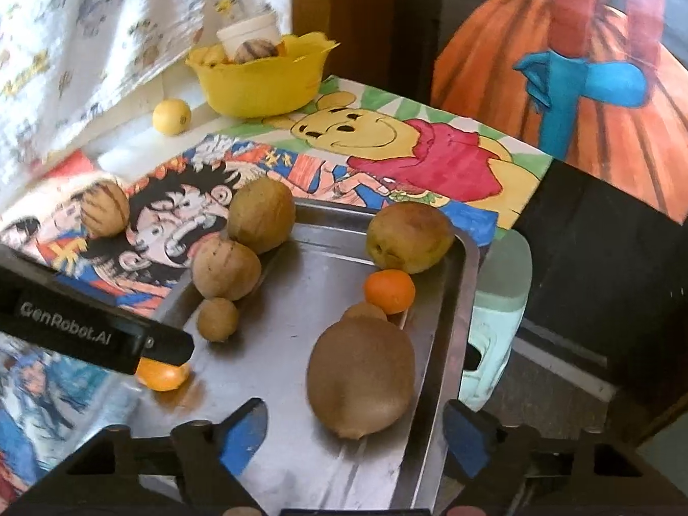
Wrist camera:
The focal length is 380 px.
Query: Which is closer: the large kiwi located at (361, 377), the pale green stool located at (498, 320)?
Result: The large kiwi.
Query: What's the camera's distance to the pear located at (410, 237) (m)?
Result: 0.245 m.
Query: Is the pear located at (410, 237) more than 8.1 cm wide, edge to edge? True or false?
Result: False.
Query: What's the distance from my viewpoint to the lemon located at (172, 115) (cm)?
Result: 41.9 cm.
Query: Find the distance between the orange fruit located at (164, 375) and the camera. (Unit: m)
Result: 0.202 m.
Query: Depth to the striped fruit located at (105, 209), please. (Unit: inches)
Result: 11.2 in.
